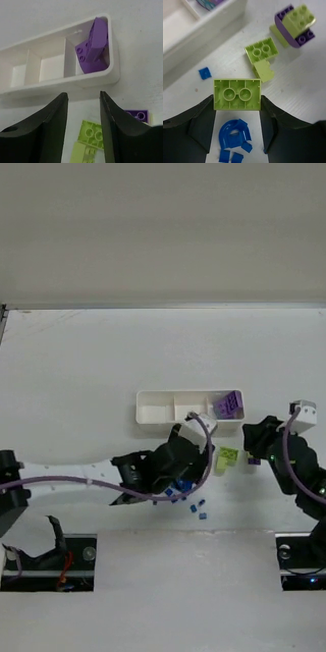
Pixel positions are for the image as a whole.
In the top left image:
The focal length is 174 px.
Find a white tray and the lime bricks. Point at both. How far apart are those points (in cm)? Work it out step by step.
White tray: at (49, 84), depth: about 25.6 cm
Lime bricks: at (89, 143), depth: about 24.2 cm
Gap in the image plane: about 10.0 cm
Depth gap = 25.6 - 24.2 = 1.4 cm
Straight-line distance = sqrt(gap in the image plane^2 + depth gap^2) = sqrt(10.0^2 + 1.4^2) = 10.1 cm
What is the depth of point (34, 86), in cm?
26.9
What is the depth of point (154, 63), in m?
0.259
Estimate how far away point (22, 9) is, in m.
0.479
